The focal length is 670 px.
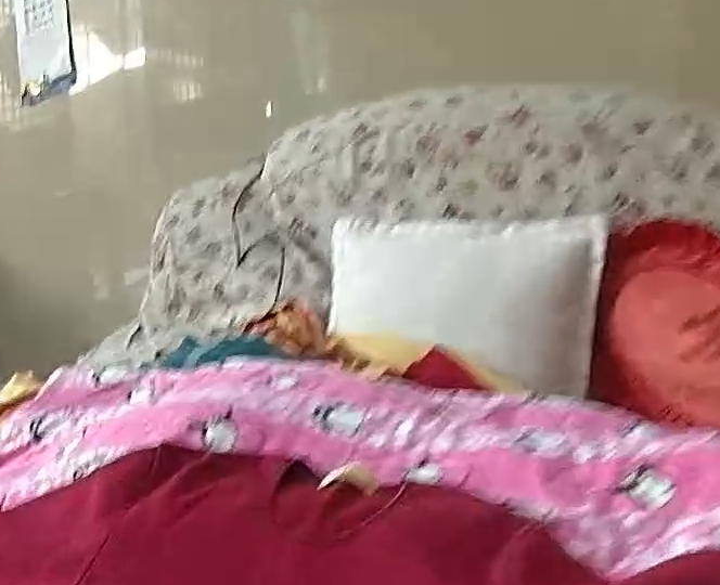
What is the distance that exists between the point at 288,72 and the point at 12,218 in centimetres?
88.1

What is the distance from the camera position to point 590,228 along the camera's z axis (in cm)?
94.9

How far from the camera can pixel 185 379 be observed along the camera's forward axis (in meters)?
0.789

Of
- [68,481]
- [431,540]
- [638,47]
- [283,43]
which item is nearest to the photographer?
[431,540]

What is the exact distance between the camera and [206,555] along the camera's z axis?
44.2cm

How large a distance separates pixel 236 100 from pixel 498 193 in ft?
2.255

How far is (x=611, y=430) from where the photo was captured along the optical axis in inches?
23.45

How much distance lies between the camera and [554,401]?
0.696 meters

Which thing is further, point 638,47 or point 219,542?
point 638,47

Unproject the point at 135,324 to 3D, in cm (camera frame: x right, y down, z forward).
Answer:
(-45.6, 4.1, 131.4)

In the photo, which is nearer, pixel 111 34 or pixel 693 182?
pixel 693 182

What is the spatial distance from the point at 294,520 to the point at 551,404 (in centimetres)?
34.0

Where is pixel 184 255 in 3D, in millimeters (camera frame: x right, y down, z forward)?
(-317, -81, 1195)

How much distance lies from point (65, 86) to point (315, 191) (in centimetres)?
88.1

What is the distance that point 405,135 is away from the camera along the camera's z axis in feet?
3.575

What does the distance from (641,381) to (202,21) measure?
119.3cm

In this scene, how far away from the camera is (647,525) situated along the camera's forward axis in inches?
17.62

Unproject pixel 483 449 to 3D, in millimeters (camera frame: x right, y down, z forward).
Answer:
(106, 135, 559)

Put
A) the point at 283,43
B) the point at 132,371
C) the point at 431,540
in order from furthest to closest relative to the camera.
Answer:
the point at 283,43 > the point at 132,371 > the point at 431,540

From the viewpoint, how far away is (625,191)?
97.3 centimetres

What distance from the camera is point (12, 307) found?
1.772 metres

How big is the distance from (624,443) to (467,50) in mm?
956
